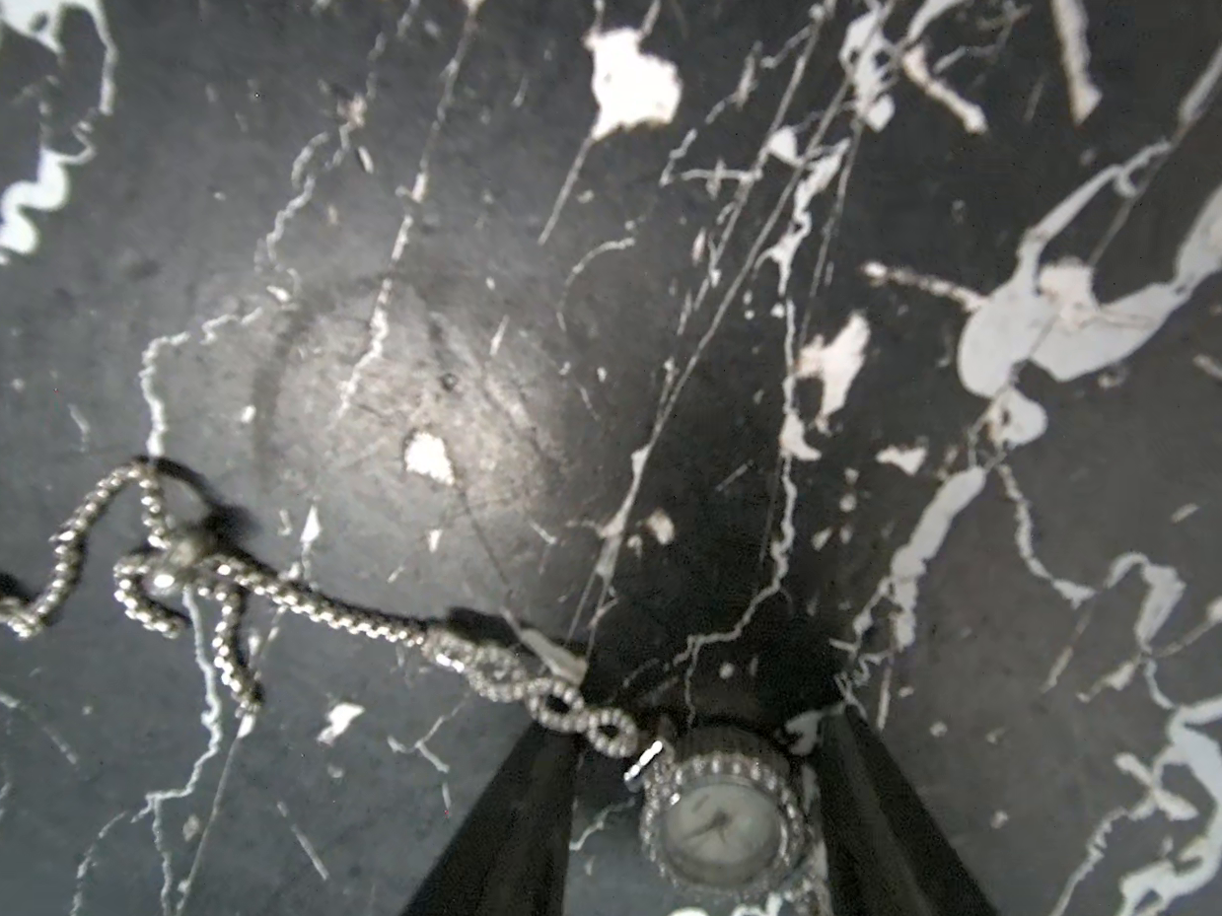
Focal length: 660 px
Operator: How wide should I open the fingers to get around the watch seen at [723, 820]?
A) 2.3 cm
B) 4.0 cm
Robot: A
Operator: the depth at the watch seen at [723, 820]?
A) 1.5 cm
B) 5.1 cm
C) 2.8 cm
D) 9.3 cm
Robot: D
